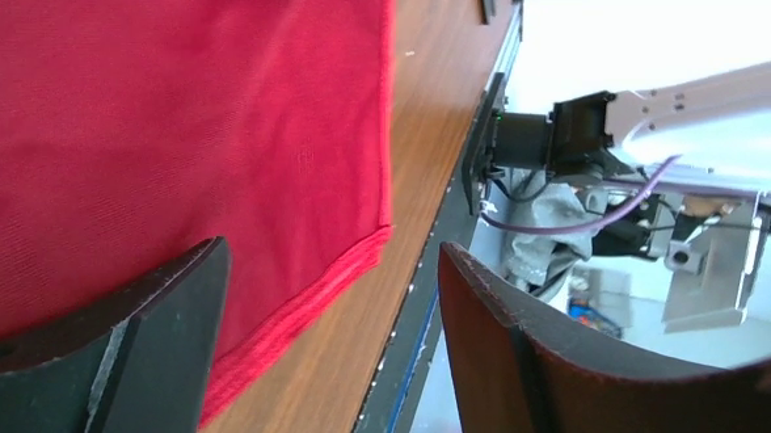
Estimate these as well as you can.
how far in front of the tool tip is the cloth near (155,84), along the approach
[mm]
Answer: 24
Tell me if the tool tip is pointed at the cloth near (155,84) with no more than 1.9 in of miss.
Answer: No.
